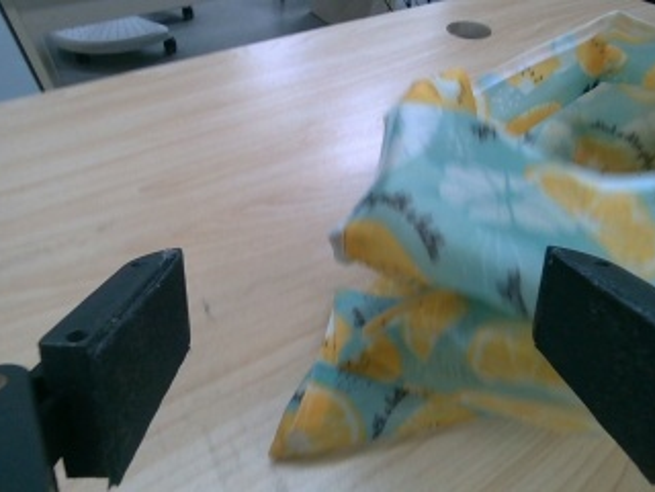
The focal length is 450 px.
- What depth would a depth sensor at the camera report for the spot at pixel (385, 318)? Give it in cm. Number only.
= 19.0
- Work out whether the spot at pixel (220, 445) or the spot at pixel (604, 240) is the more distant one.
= spot at pixel (220, 445)
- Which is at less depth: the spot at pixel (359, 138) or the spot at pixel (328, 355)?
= spot at pixel (328, 355)
